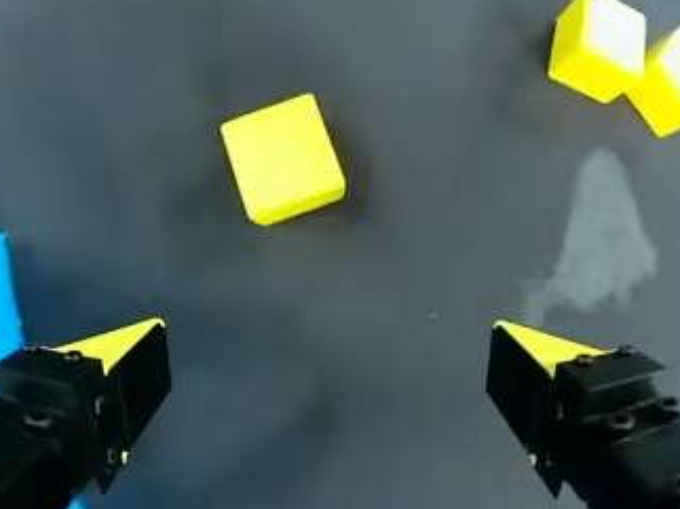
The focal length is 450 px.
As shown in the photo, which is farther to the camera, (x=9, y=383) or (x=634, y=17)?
(x=634, y=17)

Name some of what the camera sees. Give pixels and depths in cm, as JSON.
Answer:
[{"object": "small yellow cube", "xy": [279, 157], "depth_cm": 12.6}]

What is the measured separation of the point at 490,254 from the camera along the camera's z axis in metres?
0.157

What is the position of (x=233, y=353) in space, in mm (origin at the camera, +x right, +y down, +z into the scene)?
(-38, 37, 155)

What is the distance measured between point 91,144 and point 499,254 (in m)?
0.163

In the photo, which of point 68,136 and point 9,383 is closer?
point 9,383

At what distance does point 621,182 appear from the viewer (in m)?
0.157

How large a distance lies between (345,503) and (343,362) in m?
0.060

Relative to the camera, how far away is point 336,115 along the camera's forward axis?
156mm

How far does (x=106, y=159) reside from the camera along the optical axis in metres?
0.155

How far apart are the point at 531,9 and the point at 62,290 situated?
229 millimetres

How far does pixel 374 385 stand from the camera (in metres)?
0.156

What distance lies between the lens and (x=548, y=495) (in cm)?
15.7

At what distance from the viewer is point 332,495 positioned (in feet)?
0.510

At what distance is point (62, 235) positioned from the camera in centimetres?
15.4

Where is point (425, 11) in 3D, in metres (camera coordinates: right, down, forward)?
(0.035, -0.096, 0.156)

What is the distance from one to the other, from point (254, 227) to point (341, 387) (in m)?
0.065

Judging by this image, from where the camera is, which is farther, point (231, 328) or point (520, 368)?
point (231, 328)
